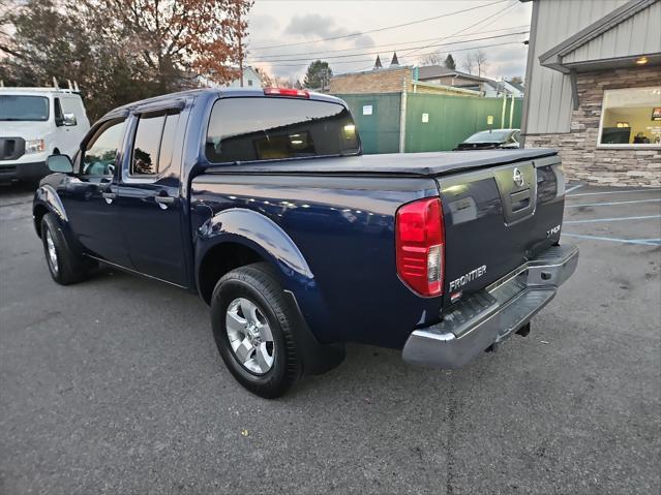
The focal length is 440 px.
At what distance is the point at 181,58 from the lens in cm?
2146

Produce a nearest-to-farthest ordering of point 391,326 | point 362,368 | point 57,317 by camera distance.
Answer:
1. point 391,326
2. point 362,368
3. point 57,317

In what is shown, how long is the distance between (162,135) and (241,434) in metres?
2.21

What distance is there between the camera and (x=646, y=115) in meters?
10.7

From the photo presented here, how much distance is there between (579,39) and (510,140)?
5.01 m

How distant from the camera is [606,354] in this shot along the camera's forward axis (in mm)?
3223

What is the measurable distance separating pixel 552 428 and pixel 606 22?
10.4 metres

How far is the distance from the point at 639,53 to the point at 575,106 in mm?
2085

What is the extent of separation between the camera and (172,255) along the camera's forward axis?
338 cm

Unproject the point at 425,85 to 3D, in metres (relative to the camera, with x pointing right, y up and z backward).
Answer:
(5.31, 9.07, -24.79)

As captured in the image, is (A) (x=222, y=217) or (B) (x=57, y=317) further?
(B) (x=57, y=317)

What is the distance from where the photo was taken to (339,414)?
266 cm

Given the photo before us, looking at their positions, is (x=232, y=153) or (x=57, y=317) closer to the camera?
(x=232, y=153)

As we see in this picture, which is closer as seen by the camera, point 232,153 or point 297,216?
point 297,216

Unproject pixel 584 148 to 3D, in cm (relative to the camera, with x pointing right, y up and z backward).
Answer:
(664, 259, -1159)

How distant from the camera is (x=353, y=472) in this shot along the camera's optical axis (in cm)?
221

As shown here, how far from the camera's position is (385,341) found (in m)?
2.22

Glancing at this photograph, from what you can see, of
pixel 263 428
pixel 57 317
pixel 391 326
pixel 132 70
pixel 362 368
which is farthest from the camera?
pixel 132 70

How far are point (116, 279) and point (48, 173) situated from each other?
351 inches

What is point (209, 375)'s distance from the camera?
312 centimetres

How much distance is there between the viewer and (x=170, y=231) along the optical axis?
329 centimetres

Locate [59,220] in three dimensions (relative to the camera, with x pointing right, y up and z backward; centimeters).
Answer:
(-289, 29, -473)

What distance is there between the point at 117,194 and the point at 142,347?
1.29 metres
